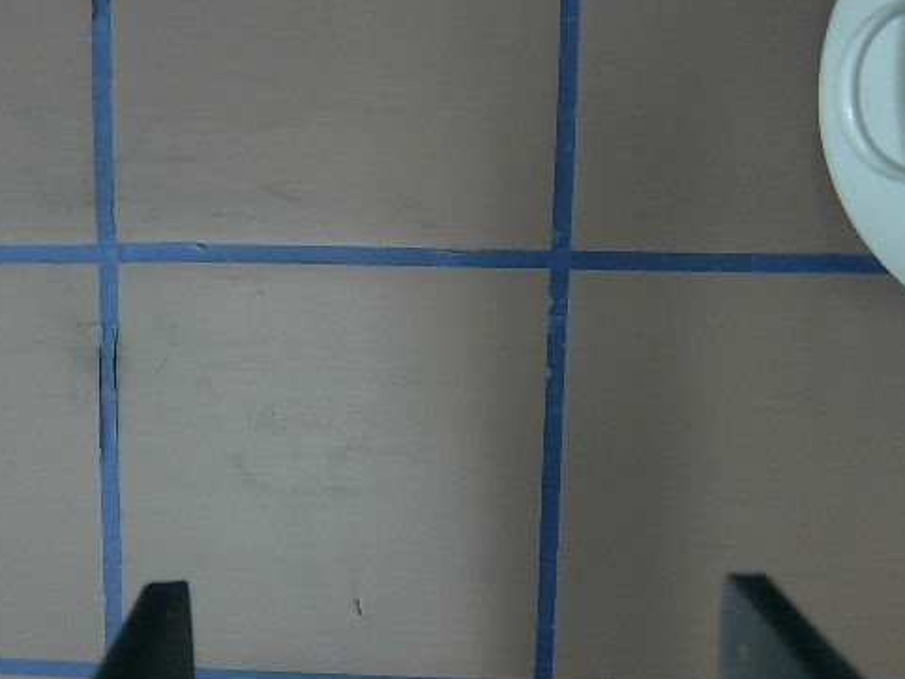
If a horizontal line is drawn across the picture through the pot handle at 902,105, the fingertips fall below it.
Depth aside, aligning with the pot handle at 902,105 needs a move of 18.2 cm right and 10.7 cm up.
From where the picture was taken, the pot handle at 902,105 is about 32.3 cm away.
